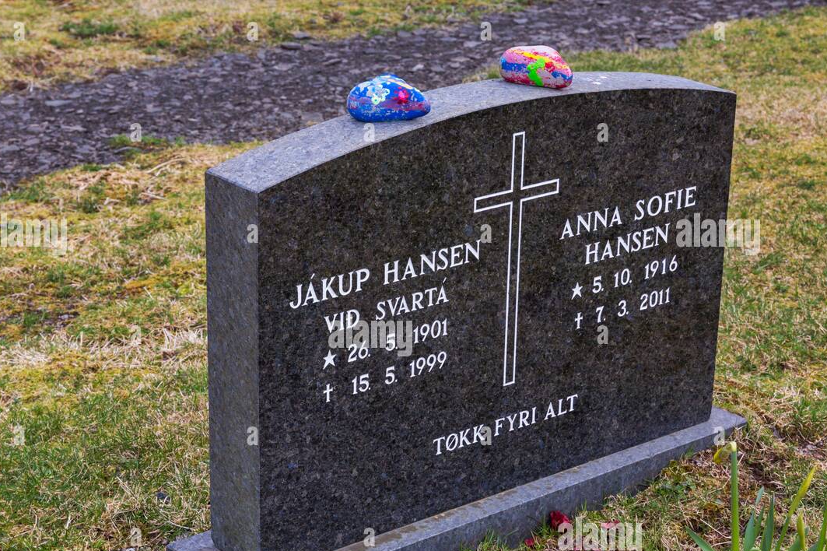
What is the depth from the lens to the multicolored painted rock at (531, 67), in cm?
429.3
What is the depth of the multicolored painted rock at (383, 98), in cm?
391.4
